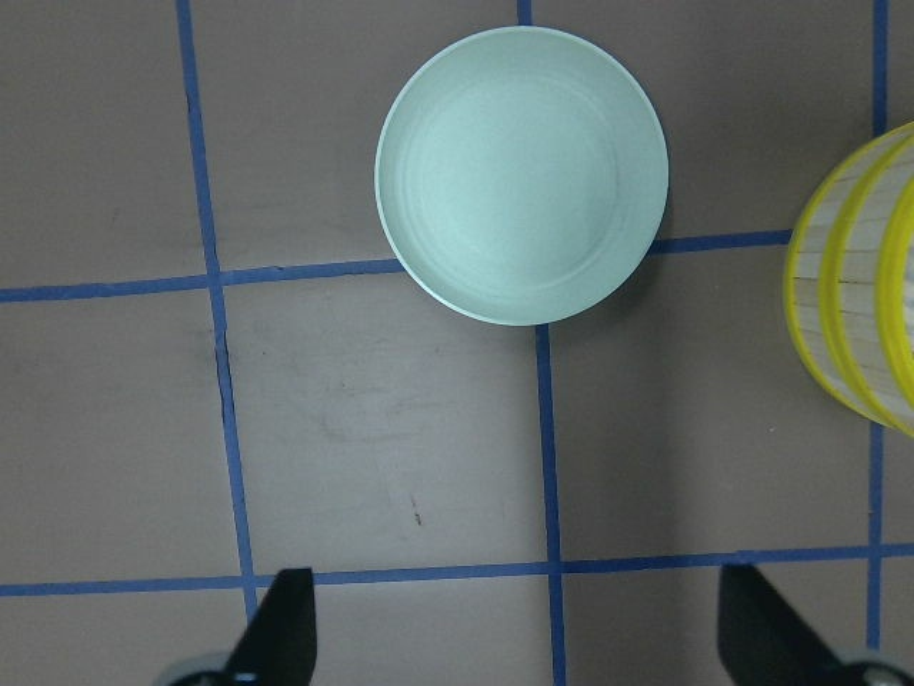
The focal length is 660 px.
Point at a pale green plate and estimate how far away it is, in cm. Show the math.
Pixel: (523, 175)
Edges: (415, 281), (626, 70)
Size in pixels = sqrt((626 - 415)^2 + (281 - 70)^2) = 298 px
True size ≈ 19.9 cm
Depth = focal length * true size / size in pixels = 660 * 19.9 / 298 = 44.1 cm
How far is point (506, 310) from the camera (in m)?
0.469
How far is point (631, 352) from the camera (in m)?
0.487
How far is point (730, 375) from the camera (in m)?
0.485
